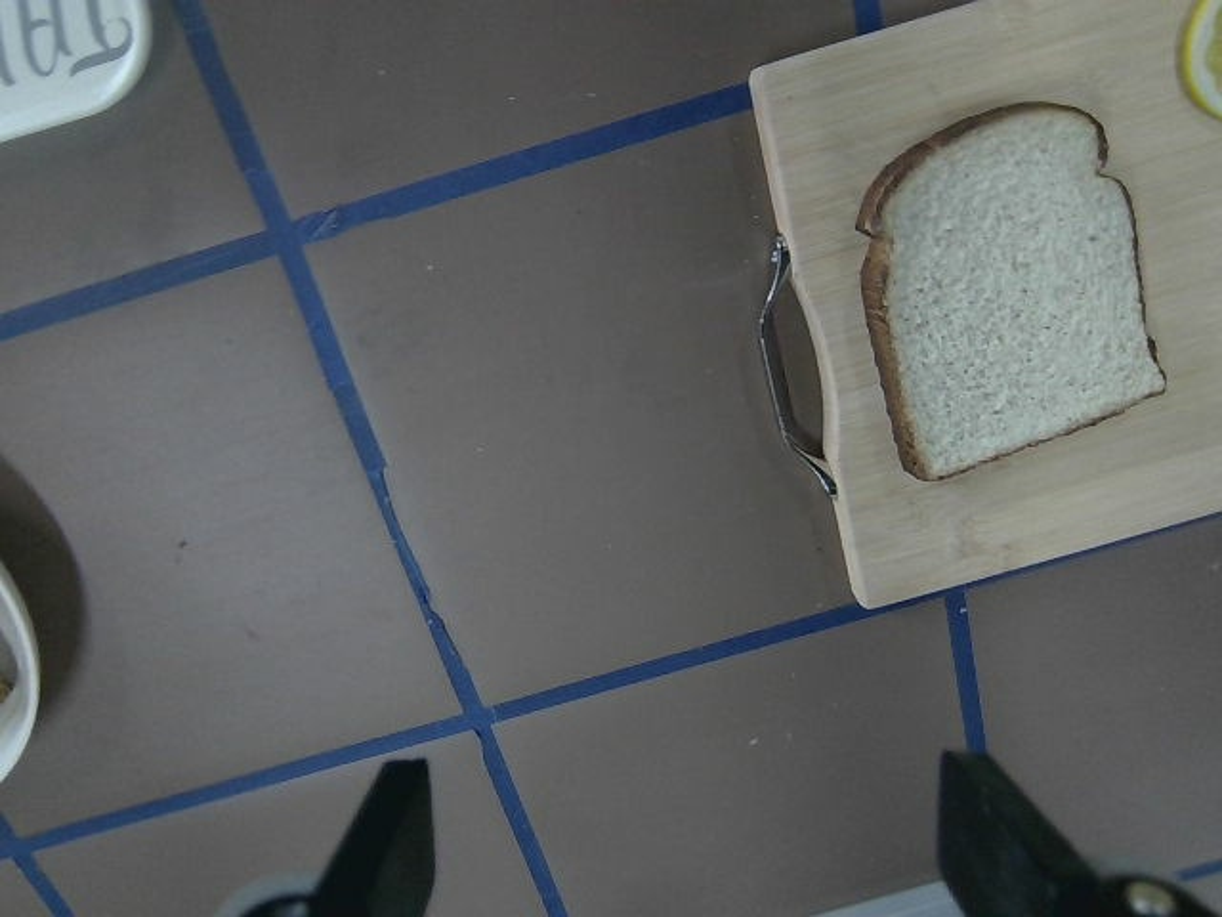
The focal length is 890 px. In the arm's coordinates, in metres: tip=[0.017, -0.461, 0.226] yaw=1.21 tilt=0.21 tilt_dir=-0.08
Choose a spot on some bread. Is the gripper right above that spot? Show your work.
Bread: pixel (999, 272)
Spot straight below the gripper: (609, 425)
Offset right in the image ≈ 0.152 m
Offset up in the image ≈ 0.063 m
Image right, in the arm's axes = (cos(yaw), sin(yaw)) = (cos(1.21), sin(1.21)) = (0.353, 0.936)
Image up, in the arm's axes = (-sin(yaw), cos(yaw)) = (-0.936, 0.353)
Move = offset right × image right + offset up × image up = 0.152 × (0.353, 0.936) + 0.063 × (-0.936, 0.353) = (-0.005, 0.165) m
Target = tip + move = (0.017, -0.461) + (-0.005, 0.165) = (0.012, -0.296) m
Distance to move = √((-0.005)² + 0.165²) = 0.165 m
Lined up (within 0.02 m)? 0.165 ≥ 0.02, so no
